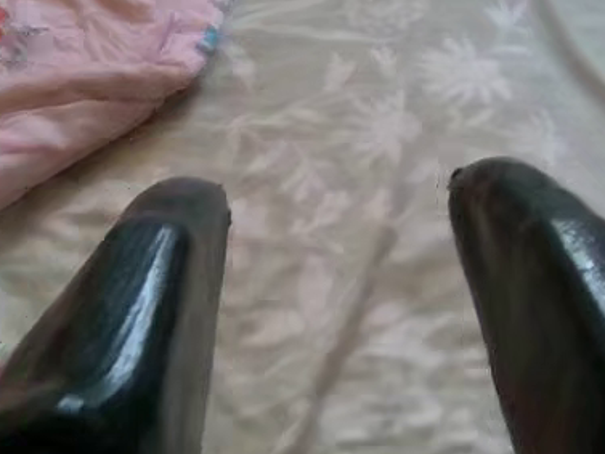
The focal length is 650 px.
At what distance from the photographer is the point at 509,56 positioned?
1.833 ft

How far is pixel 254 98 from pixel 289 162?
0.08 meters

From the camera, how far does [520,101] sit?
1.717 ft

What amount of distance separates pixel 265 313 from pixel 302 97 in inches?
8.16

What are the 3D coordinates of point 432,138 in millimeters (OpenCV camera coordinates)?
(102, -70, 502)

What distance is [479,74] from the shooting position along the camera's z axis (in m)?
0.55

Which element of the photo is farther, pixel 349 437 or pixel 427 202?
pixel 427 202

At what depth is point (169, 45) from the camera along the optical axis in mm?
544

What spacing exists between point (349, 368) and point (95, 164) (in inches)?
9.88

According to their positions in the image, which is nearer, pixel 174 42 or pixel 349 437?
pixel 349 437

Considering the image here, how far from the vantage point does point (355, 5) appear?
615 mm

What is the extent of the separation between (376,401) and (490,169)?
12.00 inches

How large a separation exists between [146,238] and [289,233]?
37.9 centimetres

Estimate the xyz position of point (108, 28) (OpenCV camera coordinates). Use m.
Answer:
(-0.172, -0.176, 0.570)

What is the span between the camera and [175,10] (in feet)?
1.92

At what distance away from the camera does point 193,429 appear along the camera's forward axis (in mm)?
74

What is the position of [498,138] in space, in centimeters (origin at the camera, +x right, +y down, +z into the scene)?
(15.3, -7.0, 49.8)

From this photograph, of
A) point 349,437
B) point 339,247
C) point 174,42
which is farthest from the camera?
point 174,42

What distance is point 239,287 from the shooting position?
0.42m

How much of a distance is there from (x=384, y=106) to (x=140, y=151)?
198mm

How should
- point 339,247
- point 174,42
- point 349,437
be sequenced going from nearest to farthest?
1. point 349,437
2. point 339,247
3. point 174,42

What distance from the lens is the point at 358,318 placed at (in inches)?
16.05

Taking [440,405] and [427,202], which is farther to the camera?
[427,202]
